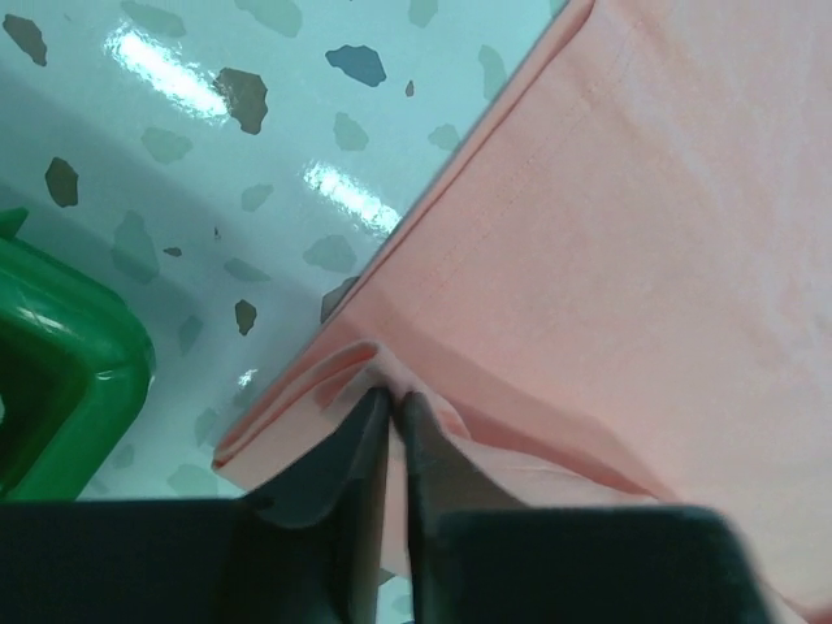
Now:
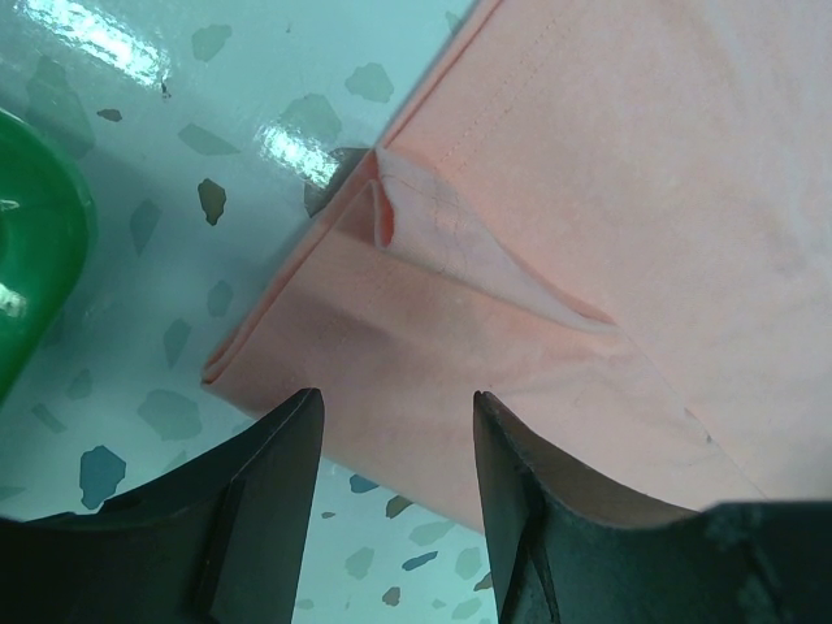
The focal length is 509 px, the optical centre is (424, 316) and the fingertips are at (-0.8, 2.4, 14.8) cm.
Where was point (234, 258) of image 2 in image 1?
[258, 361]
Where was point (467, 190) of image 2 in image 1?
[448, 303]
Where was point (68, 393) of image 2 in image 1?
[114, 462]
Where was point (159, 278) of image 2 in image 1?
[196, 376]
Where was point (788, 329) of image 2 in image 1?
[773, 419]
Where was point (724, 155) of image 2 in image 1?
[698, 263]
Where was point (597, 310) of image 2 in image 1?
[573, 402]
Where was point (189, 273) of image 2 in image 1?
[220, 373]
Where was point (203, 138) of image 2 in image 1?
[243, 268]
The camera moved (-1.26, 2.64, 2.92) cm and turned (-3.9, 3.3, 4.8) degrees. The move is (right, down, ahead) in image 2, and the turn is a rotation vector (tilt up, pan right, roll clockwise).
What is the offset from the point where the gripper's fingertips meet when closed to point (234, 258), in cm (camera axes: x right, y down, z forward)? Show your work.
Same point in image 1: (258, 361)
Lens distortion: small
Without the rotation = (258, 361) rotated by (3.9, -3.3, -4.8) degrees = (229, 342)
Shift in y = 342 - 258 = 84 px
Pixels from centre = 342 - 316 = 26 px
Depth = (focal length * move down - pixels from centre * move ahead) / shift = (509 * 2.64 - 26 * 2.92) / 84 = (1343.76 - 75.92) / 84 = 1267.84 / 84 = 15.1 cm
Right of the camera = (x - centre x) * depth / focal length = (234 - 424) * 15.1 / 509 = -5.6 cm
Down from the camera = (y - centre y) * depth / focal length = (258 - 316) * 15.1 / 509 = -1.7 cm
Offset = (right, down, depth) - fingertips = (-5.6, -1.7, 15.1) - (-0.8, 2.4, 14.8) = (-4.8, -4.1, 0.3) cm
Between the fingers? no
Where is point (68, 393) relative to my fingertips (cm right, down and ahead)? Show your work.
Same point in image 1: (114, 462)
Lens distortion: small
Without the rotation = (114, 462) rotated by (3.9, -3.3, -4.8) degrees = (91, 457)
Shift in y = 457 - 393 = 64 px
Pixels from centre = 457 - 316 = 141 px
Depth = (focal length * move down - pixels from centre * move ahead) / shift = (509 * 2.64 - 141 * 2.92) / 64 = (1343.76 - 411.72) / 64 = 932.04 / 64 = 14.6 cm
Right of the camera ~ -10.4 cm
Down from the camera ~ 2.2 cm
Offset = (right, down, depth) - fingertips = (-10.4, 2.2, 14.6) - (-0.8, 2.4, 14.8) = (-9.6, -0.2, -0.2) cm
Between the fingers? no
